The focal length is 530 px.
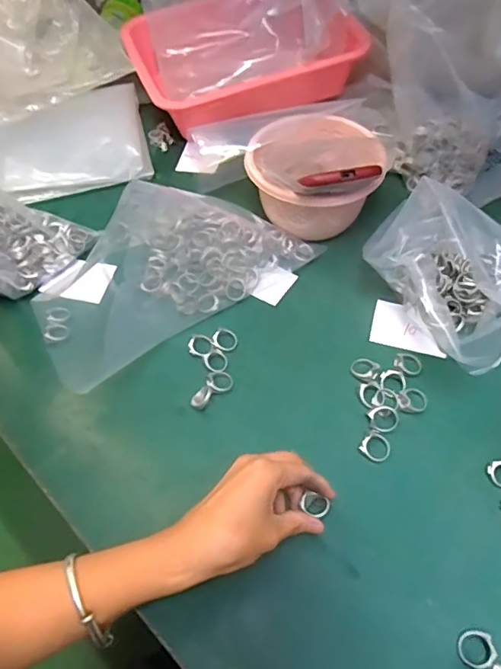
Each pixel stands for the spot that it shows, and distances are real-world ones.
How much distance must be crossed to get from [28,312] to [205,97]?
35.4 centimetres

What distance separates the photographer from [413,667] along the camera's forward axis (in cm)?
36.3

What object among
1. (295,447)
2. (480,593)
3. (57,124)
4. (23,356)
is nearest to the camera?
(480,593)

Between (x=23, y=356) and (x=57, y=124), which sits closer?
(x=23, y=356)

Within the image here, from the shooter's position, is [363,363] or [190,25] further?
[190,25]

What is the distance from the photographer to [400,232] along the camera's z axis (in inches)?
18.23

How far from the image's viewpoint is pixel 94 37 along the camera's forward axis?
72.1 cm

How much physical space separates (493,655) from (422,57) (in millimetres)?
501

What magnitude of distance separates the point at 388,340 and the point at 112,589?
0.339 m

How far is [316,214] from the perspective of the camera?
21.90 inches

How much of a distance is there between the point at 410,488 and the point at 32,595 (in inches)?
11.62

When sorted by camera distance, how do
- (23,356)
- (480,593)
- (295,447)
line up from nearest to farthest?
1. (480,593)
2. (295,447)
3. (23,356)

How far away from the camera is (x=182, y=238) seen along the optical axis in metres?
0.592

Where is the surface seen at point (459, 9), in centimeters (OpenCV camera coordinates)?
(28.4, -44.2, 71.6)

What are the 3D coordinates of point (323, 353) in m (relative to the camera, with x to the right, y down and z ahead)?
(0.074, 0.019, 0.530)

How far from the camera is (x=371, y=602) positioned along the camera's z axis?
0.389 metres

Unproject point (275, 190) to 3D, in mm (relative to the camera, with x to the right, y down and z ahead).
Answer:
(26, -150, 546)

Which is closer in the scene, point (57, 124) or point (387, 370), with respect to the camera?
point (387, 370)

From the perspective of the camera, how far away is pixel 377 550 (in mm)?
411

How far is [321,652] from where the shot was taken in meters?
0.377

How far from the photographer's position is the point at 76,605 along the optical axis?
336 mm

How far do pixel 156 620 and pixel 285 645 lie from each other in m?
0.096

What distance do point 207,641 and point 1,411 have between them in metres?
0.275
